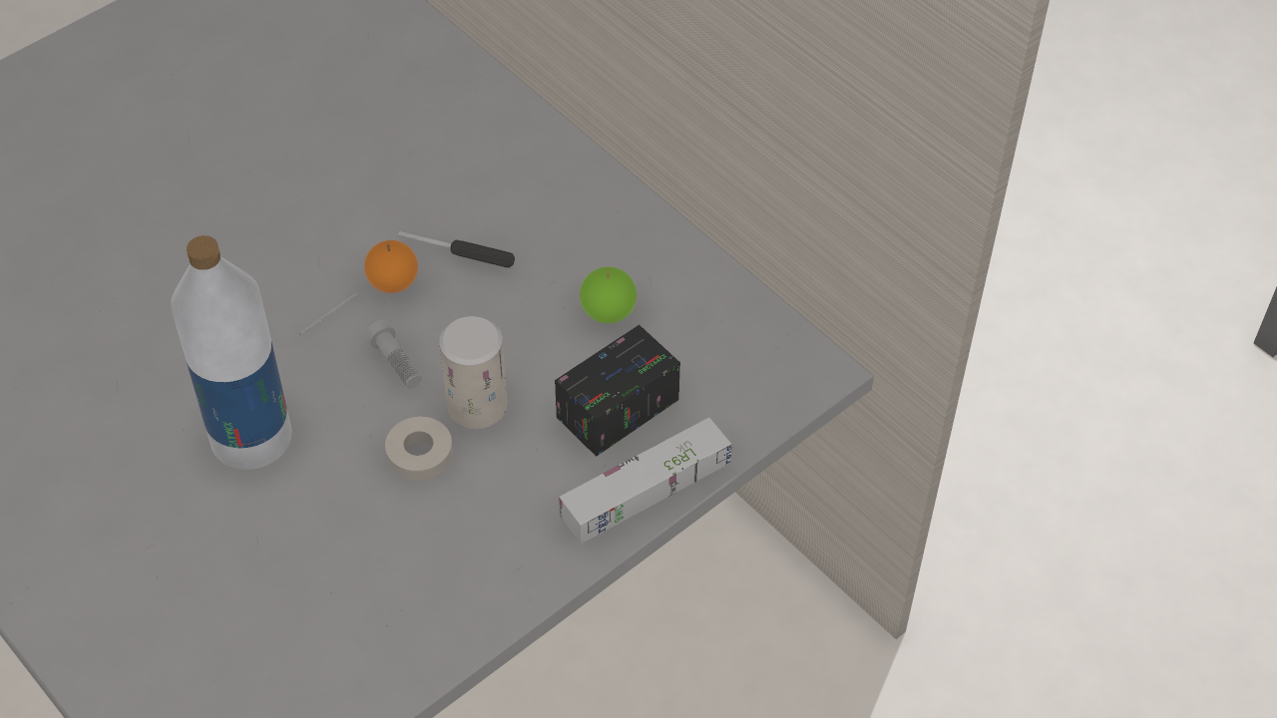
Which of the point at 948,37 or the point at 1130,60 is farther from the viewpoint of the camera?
the point at 1130,60

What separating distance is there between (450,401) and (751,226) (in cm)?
57.2

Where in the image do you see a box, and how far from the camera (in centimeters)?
[644,480], 203.6 centimeters

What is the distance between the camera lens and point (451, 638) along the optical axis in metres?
1.961

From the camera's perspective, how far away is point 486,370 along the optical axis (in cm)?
204.1

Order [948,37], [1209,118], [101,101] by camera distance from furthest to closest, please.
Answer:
[1209,118]
[101,101]
[948,37]

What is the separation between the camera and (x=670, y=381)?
6.907 ft

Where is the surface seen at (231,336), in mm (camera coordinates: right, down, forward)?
(-399, -22, 1913)

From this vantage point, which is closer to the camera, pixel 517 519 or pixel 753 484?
pixel 517 519

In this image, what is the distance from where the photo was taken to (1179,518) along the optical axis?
2.941m

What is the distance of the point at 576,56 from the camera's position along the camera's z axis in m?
2.616

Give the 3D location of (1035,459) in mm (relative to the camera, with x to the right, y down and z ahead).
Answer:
(611, 155, 3005)

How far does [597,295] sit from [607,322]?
0.124 ft

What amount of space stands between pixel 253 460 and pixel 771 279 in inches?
30.25

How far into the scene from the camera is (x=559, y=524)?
204.6 cm

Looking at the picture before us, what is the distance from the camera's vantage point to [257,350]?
6.416 ft

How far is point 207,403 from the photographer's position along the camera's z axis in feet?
6.576

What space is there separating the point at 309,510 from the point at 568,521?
0.899ft
